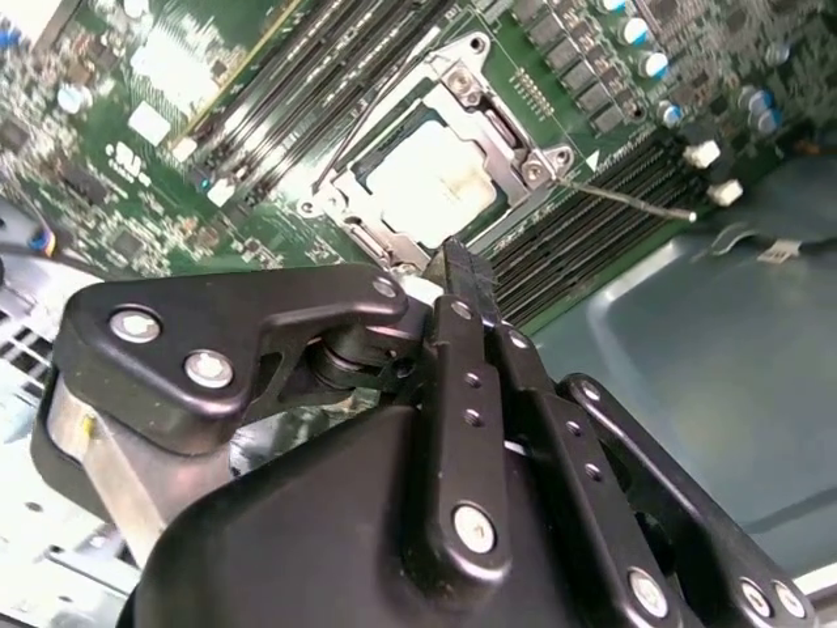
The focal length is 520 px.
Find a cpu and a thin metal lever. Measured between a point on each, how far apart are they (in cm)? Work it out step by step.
Cpu: pixel (425, 182), depth ≈ 21.0 cm
Thin metal lever: pixel (634, 202), depth ≈ 21.7 cm
Difference in the image plane ≈ 8.8 cm
Depth difference = 21.7 − 21.0 = 0.7 cm
Straight-line distance = √(difference in the image plane² + depth difference²) = √(8.8² + 0.7²) = 8.8 cm
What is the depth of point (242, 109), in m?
0.20
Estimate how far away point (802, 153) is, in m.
0.21
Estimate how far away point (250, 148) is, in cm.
20.8
